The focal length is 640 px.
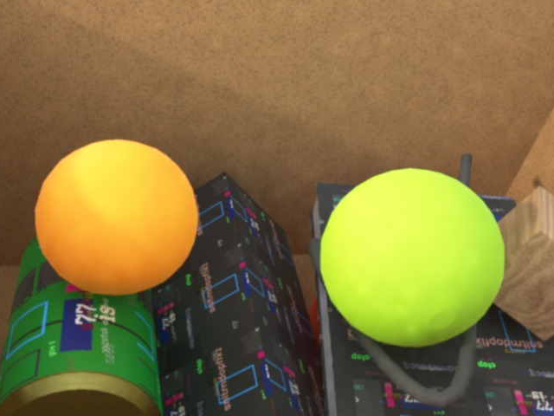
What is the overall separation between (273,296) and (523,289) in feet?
0.398

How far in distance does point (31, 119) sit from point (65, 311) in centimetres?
14.1

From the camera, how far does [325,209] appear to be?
14.26 inches

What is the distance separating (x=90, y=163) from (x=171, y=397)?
12.5 centimetres

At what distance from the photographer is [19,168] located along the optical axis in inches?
14.72

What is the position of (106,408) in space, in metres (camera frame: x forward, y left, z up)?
(0.234, 0.063, -0.074)

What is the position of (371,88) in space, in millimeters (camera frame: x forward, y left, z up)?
(385, -56, 71)

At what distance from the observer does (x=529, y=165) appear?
45.2 cm

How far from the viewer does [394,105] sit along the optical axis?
39.8cm

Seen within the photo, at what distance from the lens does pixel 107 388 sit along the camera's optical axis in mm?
231

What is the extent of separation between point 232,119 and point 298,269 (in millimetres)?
139

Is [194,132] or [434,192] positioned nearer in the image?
[434,192]

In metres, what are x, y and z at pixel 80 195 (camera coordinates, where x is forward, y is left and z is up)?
(0.236, 0.073, 0.005)

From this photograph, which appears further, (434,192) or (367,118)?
(367,118)

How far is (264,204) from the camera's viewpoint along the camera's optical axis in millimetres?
436

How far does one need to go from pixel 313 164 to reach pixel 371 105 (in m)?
0.054

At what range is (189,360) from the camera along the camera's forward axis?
31.1 cm

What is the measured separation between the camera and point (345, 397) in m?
0.281

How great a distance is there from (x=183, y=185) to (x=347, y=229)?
68mm

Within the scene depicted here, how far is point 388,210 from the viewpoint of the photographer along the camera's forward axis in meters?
0.248
